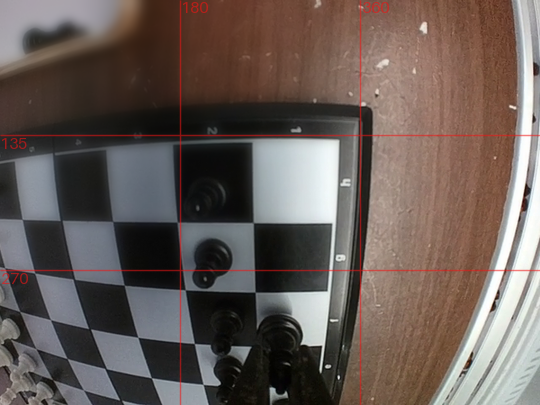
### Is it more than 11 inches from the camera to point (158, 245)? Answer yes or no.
No

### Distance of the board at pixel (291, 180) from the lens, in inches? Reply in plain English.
I'd estimate 4.3 inches.

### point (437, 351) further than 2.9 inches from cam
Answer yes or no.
Yes

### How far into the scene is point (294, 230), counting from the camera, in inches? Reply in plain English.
Somewhere near 4.4 inches.

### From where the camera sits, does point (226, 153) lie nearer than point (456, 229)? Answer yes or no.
Yes

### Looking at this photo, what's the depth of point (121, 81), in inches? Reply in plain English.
Approximately 4.4 inches.

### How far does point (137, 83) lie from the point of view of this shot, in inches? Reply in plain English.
I'd estimate 4.4 inches.

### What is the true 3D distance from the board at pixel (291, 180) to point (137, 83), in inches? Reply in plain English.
~3.3 inches

